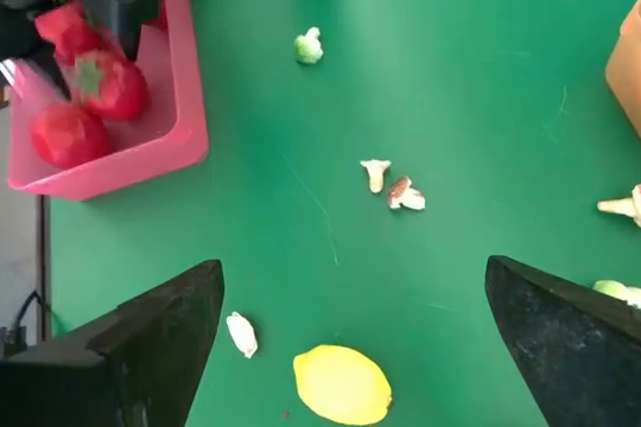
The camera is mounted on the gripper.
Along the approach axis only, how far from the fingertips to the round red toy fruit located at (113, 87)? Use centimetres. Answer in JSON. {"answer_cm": 29.8}
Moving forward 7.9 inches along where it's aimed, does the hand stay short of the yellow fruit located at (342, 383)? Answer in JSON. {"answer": false}
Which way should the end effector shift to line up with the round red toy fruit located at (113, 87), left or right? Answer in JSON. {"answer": "left"}
